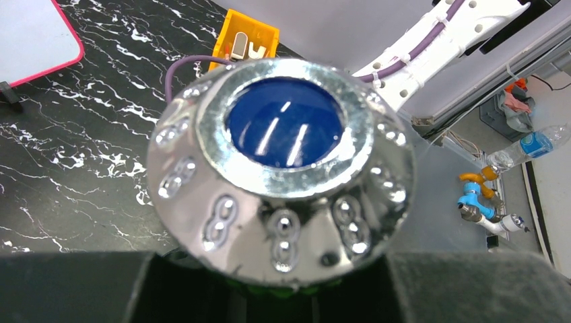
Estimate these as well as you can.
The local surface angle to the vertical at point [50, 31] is 45°.
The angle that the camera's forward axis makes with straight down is 37°.
